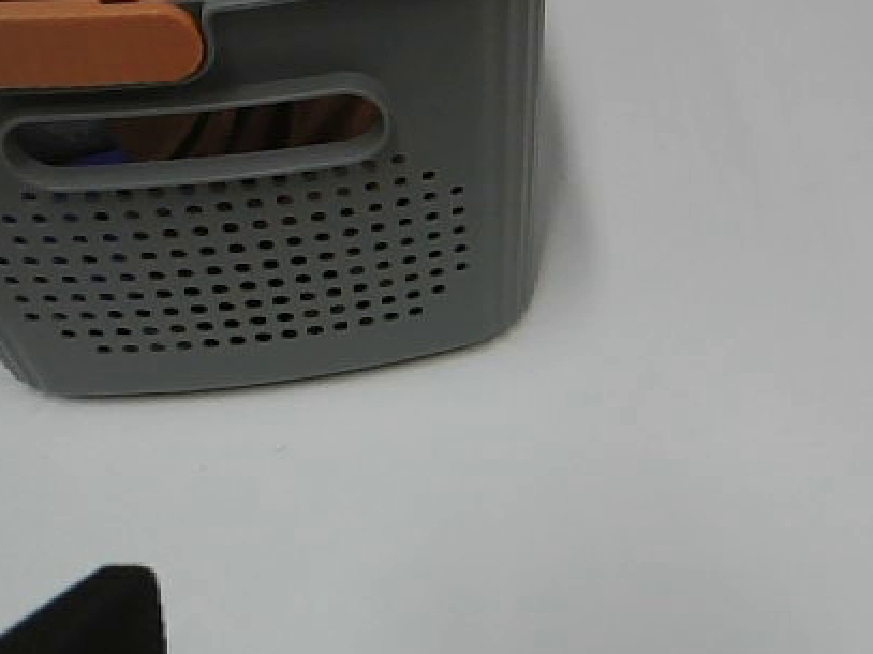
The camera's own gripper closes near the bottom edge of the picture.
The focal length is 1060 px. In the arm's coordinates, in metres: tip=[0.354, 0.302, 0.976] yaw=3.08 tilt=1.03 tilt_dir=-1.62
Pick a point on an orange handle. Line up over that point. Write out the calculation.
Orange handle: pixel (22, 43)
Spot straight below the gripper: below the picture
Gap right in the picture ≈ -0.141 m
Gap up in the picture ≈ 0.204 m
Picture right, in the arm's axes = (cos(yaw), sin(yaw)) = (cos(3.08), sin(3.08)) = (-0.998, 0.062)
Picture up, in the arm's axes = (-sin(yaw), cos(yaw)) = (-0.062, -0.998)
Move = gap right * picture right + gap up * picture up = -0.141 * (-0.998, 0.062) + 0.204 * (-0.062, -0.998) = (0.128, -0.212) m
Target = tip + move = (0.354, 0.302) + (0.128, -0.212) = (0.482, 0.090) m
Length of the move = sqrt(0.128^2 + (-0.212)^2) = 0.248 m
Lined up to begin with (within 0.02 m)? 0.248 >= 0.02, so no
